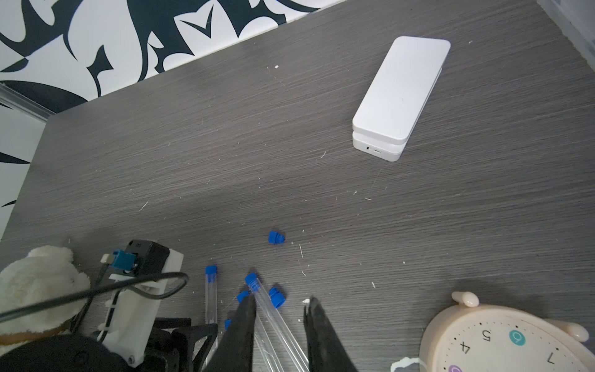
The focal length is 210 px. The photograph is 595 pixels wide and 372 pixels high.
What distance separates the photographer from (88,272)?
381mm

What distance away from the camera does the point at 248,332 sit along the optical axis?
72 mm

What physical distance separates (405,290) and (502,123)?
0.756ft

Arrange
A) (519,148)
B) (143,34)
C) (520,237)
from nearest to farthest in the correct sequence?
(520,237) < (519,148) < (143,34)

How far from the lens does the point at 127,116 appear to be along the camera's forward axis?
20.27 inches

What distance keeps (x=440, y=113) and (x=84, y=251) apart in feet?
2.133

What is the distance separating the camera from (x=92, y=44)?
1.603ft

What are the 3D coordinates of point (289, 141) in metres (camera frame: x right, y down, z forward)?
(0.004, -0.072, 0.345)

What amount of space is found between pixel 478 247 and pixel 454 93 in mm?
197

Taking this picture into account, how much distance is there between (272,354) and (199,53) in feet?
2.021

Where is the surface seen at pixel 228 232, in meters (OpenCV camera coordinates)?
(-0.090, 0.065, 0.322)

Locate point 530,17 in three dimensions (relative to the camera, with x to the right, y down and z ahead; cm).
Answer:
(34.6, -22.6, 29.6)

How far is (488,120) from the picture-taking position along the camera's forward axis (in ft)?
0.874

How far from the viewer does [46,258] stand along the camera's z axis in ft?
1.053

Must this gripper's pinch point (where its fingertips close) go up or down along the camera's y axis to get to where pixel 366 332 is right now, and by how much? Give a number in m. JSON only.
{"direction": "down", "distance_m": 0.099}

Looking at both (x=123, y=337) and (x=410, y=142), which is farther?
(x=410, y=142)

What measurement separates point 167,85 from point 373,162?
0.510m

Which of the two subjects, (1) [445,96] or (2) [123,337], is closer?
(2) [123,337]

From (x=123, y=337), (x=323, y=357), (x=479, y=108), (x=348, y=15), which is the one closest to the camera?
(x=323, y=357)

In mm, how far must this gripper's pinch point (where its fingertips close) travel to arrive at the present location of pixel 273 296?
190

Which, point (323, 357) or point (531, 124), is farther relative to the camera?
point (531, 124)

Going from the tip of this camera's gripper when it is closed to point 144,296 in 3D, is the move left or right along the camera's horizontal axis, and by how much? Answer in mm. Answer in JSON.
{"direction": "left", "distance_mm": 125}

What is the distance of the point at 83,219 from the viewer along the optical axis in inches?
17.05

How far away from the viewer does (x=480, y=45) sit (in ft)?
0.997

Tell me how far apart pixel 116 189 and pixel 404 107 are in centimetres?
53.7

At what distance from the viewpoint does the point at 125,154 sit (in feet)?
1.521

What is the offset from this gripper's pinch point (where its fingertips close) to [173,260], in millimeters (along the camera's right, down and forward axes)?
(-112, 16, 110)
